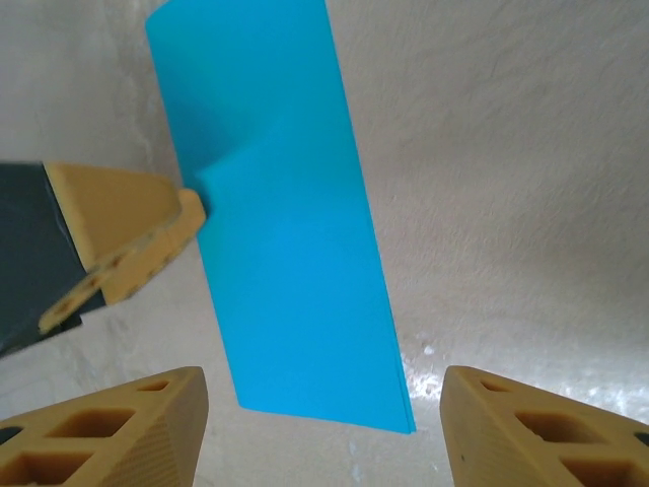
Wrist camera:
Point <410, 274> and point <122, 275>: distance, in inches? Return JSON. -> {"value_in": 4.9}
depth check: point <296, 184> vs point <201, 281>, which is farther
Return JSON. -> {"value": "point <201, 281>"}
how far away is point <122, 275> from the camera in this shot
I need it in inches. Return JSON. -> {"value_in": 7.0}
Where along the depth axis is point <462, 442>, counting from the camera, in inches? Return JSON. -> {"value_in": 3.2}
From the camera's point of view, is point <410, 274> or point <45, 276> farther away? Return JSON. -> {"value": "point <410, 274>"}
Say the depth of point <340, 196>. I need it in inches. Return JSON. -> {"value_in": 6.0}
